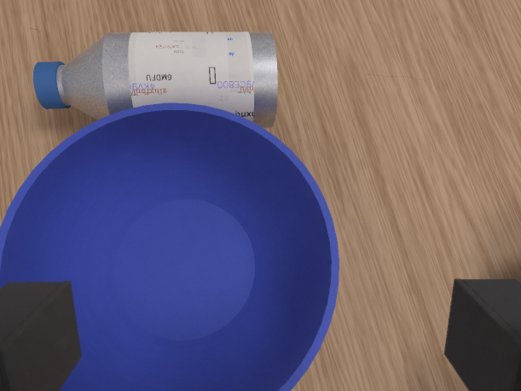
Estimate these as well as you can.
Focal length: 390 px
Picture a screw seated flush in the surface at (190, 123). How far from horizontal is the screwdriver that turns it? 5 deg
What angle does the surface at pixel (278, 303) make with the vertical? 42 deg
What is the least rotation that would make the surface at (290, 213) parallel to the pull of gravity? 26 deg
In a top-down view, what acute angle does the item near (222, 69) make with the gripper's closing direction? 5 deg
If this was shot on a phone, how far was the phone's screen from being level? 15 deg
